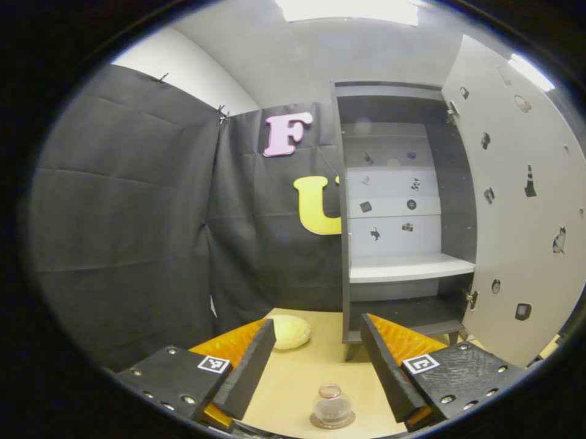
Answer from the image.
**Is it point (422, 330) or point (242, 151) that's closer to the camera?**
Point (422, 330) is closest.

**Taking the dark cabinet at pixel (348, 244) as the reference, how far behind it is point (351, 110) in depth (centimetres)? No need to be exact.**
16cm, approximately.

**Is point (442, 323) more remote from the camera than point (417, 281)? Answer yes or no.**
No.

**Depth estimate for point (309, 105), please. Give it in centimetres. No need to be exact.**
The depth is 107cm.

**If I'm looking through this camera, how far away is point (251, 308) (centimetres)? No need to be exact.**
That's 102cm.

